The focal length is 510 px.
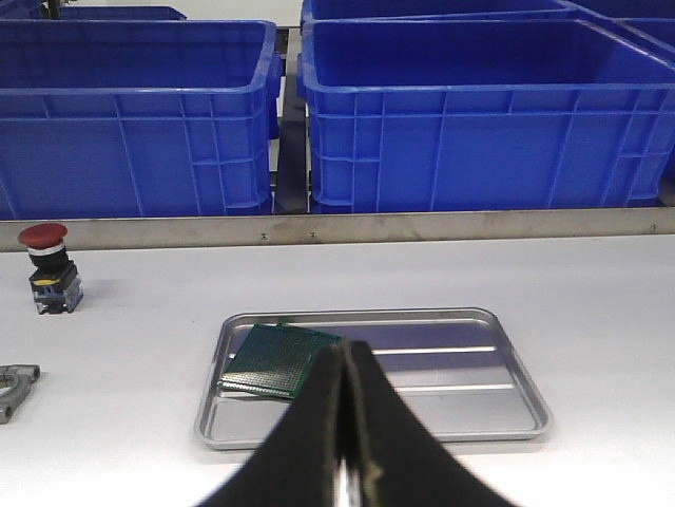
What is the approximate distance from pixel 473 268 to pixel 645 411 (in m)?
0.207

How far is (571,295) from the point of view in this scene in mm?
487

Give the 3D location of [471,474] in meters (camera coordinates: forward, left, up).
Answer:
(0.068, -0.017, -0.030)

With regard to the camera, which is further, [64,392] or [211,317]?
[211,317]

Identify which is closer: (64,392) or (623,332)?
(64,392)

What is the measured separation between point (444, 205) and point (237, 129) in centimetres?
23.8

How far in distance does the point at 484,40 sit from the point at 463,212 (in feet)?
0.992

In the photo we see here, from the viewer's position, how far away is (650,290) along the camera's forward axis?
1.612 ft

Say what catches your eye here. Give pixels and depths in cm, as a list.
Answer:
- silver-grey tray (464,413): 35.7 cm
- green circuit board (274,359): 40.9 cm

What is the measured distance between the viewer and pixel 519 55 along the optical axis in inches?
29.15

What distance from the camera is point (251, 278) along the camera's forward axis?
0.523 meters

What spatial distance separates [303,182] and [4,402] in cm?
37.5

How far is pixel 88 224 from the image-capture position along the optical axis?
1.877 ft

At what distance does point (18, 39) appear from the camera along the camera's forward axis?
0.705 m

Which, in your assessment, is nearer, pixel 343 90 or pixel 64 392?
pixel 64 392

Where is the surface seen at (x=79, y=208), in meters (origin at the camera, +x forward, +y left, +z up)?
(0.574, 0.289, 0.038)

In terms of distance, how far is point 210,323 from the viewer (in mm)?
458

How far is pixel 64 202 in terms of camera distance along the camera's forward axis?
0.569 meters
